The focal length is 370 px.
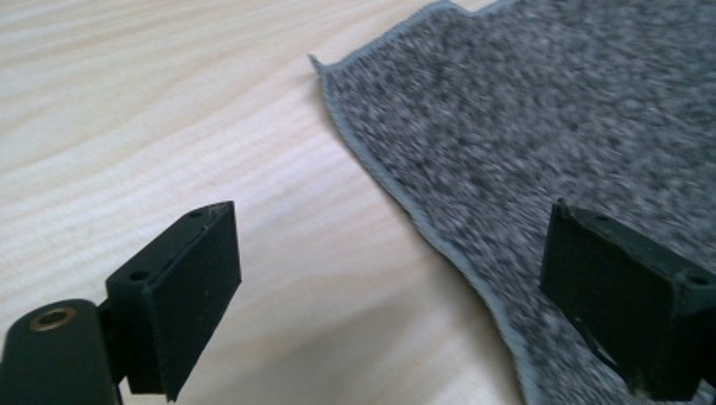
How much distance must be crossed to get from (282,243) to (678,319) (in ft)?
0.372

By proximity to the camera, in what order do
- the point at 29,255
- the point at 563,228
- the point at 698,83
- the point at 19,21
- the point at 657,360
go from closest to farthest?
the point at 657,360, the point at 563,228, the point at 29,255, the point at 19,21, the point at 698,83

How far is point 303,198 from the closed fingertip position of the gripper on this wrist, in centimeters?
4.7

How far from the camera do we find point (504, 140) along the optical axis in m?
0.169

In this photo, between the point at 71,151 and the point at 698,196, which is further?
the point at 698,196

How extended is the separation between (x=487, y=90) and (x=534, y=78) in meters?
0.029

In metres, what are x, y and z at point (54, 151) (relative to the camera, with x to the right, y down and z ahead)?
(-0.118, -0.020, 0.141)

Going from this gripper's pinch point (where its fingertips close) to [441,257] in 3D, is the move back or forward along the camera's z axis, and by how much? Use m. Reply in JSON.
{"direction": "forward", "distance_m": 0.031}

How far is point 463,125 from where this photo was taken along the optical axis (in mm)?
171

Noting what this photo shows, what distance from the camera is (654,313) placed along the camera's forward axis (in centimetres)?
6.6

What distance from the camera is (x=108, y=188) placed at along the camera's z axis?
0.139 meters

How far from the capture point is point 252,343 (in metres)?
0.125

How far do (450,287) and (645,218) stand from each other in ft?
0.321

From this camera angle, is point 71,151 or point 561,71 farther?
point 561,71

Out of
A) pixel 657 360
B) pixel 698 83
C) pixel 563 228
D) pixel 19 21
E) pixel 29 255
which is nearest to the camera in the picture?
pixel 657 360

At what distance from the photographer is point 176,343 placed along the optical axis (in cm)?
6.9

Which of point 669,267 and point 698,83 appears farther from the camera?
point 698,83

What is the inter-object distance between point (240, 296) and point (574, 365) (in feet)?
0.407

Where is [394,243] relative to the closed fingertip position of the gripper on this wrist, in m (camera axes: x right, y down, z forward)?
(0.005, 0.009, 0.031)

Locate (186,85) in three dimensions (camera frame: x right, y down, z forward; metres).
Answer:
(-0.075, -0.052, 0.160)

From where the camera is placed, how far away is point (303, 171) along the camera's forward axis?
15.1cm

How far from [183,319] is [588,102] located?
20.4cm

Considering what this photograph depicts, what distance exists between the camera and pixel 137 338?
0.063m

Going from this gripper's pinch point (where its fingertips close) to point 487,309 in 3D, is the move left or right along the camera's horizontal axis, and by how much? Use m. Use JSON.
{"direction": "right", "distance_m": 0.040}

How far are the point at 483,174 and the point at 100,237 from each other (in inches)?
6.05

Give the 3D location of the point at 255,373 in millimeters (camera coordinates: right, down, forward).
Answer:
(-34, 57, 122)

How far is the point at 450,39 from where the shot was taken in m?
0.180
